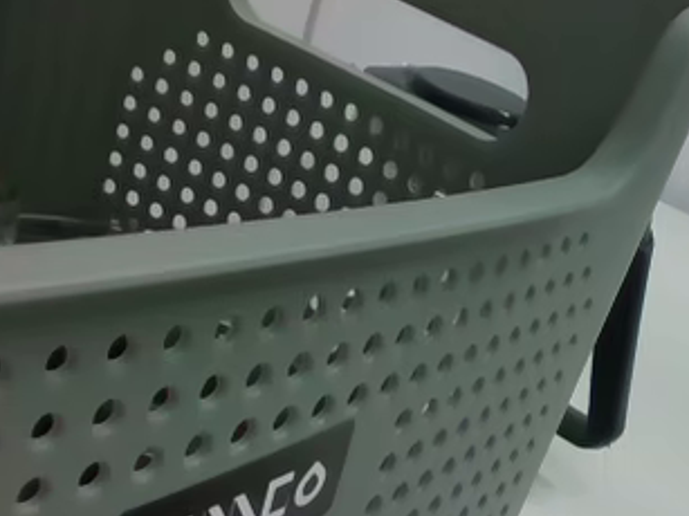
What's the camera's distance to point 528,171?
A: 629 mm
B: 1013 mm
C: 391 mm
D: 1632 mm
C

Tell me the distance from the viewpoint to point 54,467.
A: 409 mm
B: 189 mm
B

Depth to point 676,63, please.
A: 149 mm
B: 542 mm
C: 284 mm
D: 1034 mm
C

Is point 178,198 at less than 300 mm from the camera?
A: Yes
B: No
B

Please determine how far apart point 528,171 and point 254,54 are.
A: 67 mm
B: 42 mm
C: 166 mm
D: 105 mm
D

